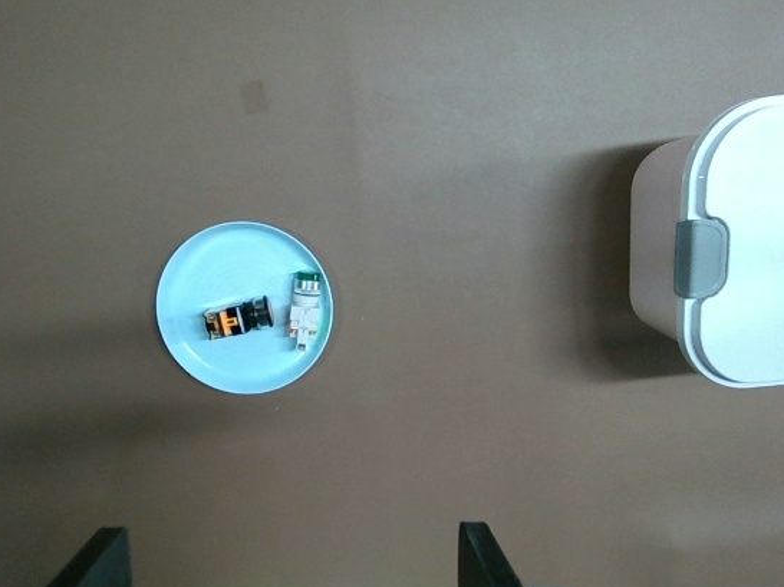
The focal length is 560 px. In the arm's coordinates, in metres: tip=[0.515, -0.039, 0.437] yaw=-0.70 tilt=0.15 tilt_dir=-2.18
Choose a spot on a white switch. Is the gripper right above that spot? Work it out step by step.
White switch: at (303, 306)
Spot straight below the gripper: (317, 290)
Offset right in the picture ~ -0.014 m
Offset up in the picture ~ -0.014 m
Picture right, in the arm's axes = (cos(yaw), sin(yaw)) = (cos(-0.70), sin(-0.70)) = (0.765, -0.644)
Picture up, in the arm's axes = (-sin(yaw), cos(yaw)) = (0.644, 0.765)
Move = offset right * picture right + offset up * picture up = -0.014 * (0.765, -0.644) + (-0.014) * (0.644, 0.765) = (-0.020, -0.002) m
New position = tip + move = (0.515, -0.039) + (-0.020, -0.002) = (0.495, -0.041) m
Distance to move = sqrt((-0.020)**2 + (-0.002)**2) = 0.02010 m
Lined up (within 0.02 m)? 0.02010 >= 0.02, so no
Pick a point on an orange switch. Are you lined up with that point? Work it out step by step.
Orange switch: at (239, 322)
Spot straight below the gripper: (317, 290)
Offset right in the picture ~ -0.081 m
Offset up in the picture ~ -0.029 m
Picture right, in the arm's axes = (cos(yaw), sin(yaw)) = (cos(-0.70), sin(-0.70)) = (0.765, -0.644)
Picture up, in the arm's axes = (-sin(yaw), cos(yaw)) = (0.644, 0.765)
Move = offset right * picture right + offset up * picture up = -0.081 * (0.765, -0.644) + (-0.029) * (0.644, 0.765) = (-0.081, 0.030) m
New position = tip + move = (0.515, -0.039) + (-0.081, 0.030) = (0.434, -0.009) m
Distance to move = sqrt((-0.081)**2 + 0.030**2) = 0.086 m
Lined up (within 0.02 m)? 0.086 >= 0.02, so no
